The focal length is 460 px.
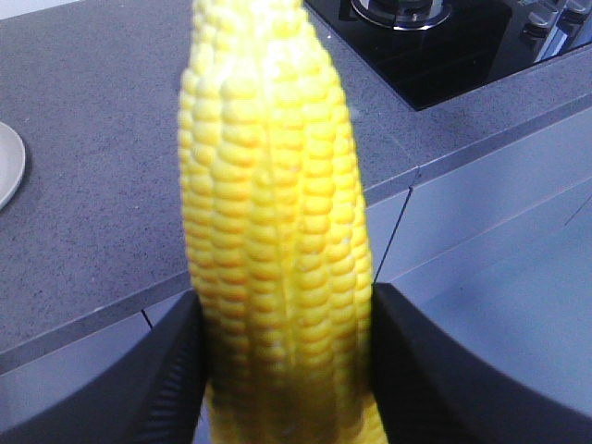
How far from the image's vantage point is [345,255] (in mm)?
94

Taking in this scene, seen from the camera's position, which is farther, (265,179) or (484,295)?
(484,295)

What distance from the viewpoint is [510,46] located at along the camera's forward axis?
0.714 meters

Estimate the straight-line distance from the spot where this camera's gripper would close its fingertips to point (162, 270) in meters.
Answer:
0.373

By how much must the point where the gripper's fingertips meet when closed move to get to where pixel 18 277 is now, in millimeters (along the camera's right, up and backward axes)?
(-270, -46, -339)

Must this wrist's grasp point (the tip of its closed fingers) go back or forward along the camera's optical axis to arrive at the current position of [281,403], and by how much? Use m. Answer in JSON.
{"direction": "back", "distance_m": 0.025}

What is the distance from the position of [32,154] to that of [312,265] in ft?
1.860

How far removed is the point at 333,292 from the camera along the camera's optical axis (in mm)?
94

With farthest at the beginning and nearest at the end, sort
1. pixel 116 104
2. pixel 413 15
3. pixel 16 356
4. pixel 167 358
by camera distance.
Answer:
1. pixel 413 15
2. pixel 116 104
3. pixel 16 356
4. pixel 167 358

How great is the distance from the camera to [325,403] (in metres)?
0.105

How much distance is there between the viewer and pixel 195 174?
0.295ft

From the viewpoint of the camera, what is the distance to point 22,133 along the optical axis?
1.899 ft

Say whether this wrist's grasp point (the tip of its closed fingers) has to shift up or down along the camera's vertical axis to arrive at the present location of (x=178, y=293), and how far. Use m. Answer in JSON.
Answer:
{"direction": "down", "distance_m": 0.069}

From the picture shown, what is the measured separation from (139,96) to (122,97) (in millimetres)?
22

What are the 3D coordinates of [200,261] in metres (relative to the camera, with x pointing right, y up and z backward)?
(-0.018, -0.012, -0.096)

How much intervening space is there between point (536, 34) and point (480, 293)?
0.787 metres

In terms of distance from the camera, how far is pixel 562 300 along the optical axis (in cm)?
128.7

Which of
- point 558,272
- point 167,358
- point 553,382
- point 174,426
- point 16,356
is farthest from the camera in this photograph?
point 558,272

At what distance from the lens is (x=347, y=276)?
0.313ft

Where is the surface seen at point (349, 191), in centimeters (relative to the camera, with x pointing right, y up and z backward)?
(1.3, 0.2, -9.4)

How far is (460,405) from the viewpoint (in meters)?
0.066

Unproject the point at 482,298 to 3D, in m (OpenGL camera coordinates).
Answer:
(0.548, -0.270, -1.289)

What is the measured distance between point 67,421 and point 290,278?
44 mm

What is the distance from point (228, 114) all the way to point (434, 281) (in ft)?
3.489

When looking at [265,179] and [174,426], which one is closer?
[174,426]

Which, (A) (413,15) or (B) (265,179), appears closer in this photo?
(B) (265,179)

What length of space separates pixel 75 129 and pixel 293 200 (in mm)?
576
